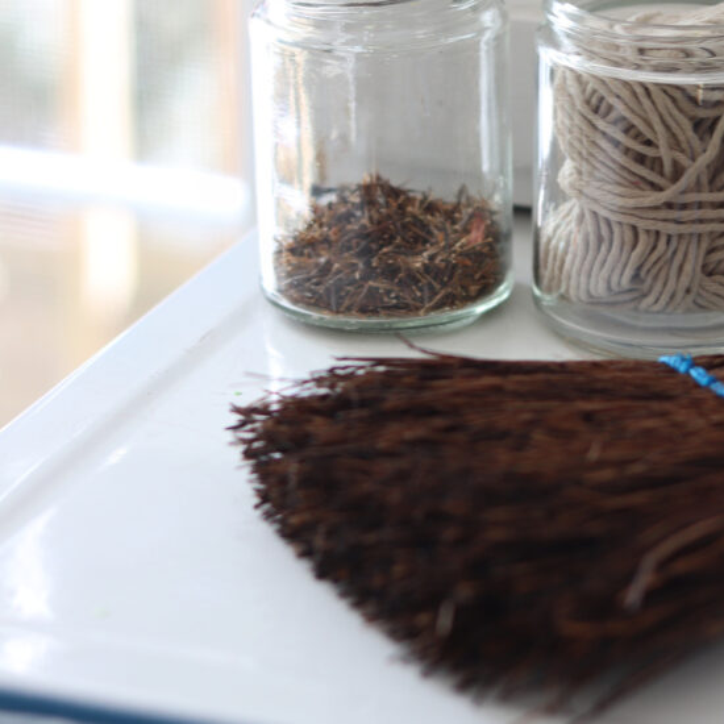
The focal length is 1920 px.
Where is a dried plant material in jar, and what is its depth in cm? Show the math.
Pixel: (390, 253)
Opposite edges: (274, 261), (500, 242)
Size in the image = sqrt((500 - 274)^2 + (261 - 242)^2) = 227 px
True size: about 6.1 cm
Depth = focal length * true size / size in the image = 1920 * 6.1 / 227 = 51.6 cm
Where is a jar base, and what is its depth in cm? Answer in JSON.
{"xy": [662, 329], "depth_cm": 50.3}
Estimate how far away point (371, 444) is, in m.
0.412
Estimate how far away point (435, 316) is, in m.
0.515
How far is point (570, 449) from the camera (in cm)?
40.6
